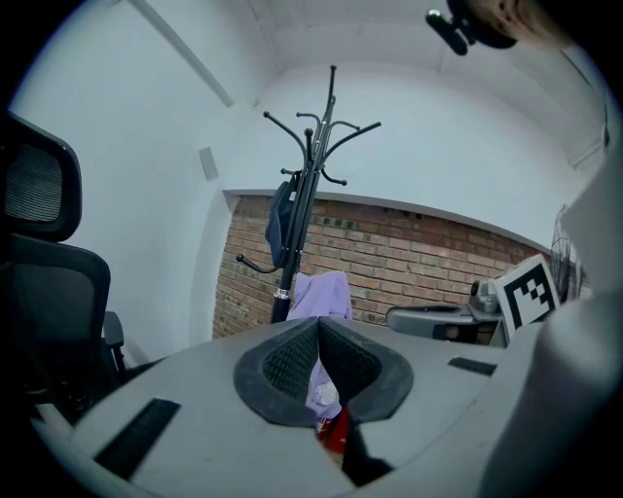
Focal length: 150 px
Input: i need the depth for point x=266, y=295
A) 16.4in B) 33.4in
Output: B) 33.4in
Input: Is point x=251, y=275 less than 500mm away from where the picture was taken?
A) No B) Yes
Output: A) No
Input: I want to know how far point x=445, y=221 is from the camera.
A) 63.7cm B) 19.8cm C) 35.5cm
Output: A) 63.7cm
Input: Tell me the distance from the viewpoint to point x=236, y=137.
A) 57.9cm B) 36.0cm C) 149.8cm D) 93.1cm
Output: D) 93.1cm
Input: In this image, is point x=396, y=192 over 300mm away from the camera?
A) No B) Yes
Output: B) Yes
